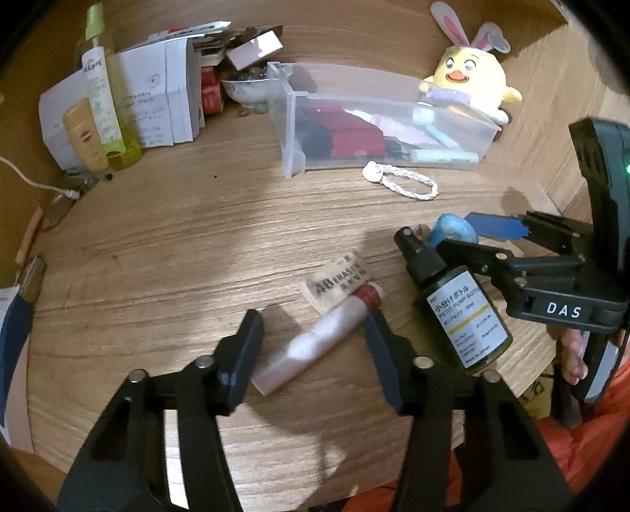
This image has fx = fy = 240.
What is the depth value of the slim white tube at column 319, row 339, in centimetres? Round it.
About 11 cm.
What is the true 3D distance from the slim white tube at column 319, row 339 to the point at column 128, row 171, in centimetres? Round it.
About 27 cm.
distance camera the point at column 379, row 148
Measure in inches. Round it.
About 8 in.
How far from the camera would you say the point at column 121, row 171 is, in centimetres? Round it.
About 21 cm.
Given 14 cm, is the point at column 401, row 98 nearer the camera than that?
Nope.
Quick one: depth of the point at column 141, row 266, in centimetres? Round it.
About 14 cm.
